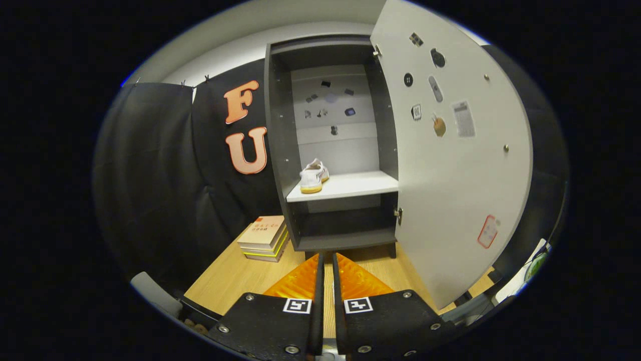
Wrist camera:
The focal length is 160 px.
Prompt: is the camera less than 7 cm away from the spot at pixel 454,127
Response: Nope

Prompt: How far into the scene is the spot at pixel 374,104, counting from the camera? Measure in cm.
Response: 60.9 cm

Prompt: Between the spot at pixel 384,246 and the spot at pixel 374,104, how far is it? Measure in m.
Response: 0.685 m

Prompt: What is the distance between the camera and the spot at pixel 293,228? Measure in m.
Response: 0.491 m

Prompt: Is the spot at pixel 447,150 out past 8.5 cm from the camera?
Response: Yep

